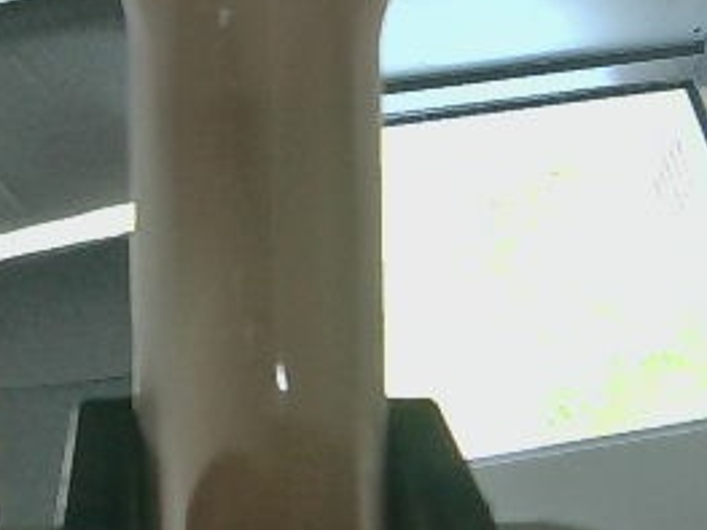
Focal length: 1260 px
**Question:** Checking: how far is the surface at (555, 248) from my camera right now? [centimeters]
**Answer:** The depth is 234.5 cm.

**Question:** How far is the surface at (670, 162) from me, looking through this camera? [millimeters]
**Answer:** It's about 2436 mm away.

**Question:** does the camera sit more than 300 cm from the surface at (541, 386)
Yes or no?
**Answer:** No

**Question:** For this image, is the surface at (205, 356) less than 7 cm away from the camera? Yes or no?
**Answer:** No

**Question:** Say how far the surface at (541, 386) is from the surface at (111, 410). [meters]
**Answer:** Straight line: 2.116 m.

